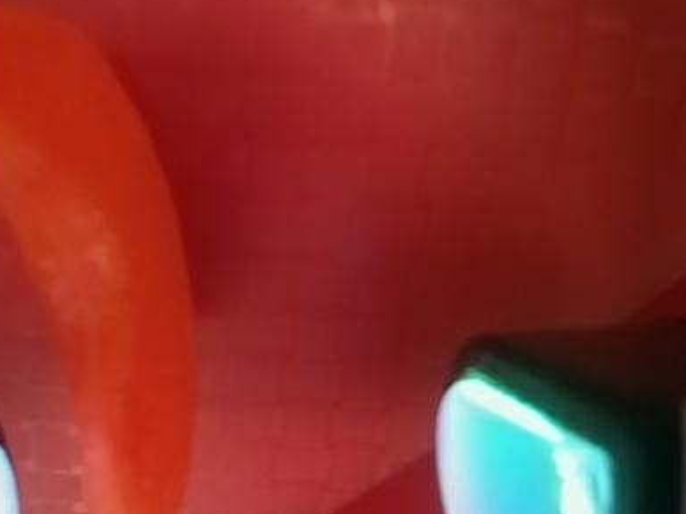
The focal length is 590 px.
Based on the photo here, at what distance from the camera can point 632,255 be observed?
95 millimetres

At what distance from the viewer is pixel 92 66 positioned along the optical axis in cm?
7.2

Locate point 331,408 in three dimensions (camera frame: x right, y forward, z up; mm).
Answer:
(-2, 96, -24)

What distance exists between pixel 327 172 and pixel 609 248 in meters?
0.04

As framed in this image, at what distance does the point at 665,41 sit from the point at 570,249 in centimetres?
3.2

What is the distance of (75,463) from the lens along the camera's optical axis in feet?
0.31

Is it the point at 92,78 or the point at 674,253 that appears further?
the point at 674,253

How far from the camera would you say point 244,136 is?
0.262 ft

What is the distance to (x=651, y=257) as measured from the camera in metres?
0.10

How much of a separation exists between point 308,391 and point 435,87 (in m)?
0.05

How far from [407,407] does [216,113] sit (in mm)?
55

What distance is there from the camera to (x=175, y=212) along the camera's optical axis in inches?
3.16

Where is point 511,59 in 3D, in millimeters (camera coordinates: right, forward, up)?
(23, 83, 27)

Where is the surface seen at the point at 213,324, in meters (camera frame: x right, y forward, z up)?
(-0.019, 0.088, -0.010)

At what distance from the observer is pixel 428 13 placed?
7.9 cm

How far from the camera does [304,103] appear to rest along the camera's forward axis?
8.0cm

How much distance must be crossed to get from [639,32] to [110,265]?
0.258 feet

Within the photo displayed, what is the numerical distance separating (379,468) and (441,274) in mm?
36

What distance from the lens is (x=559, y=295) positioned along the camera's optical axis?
0.314ft
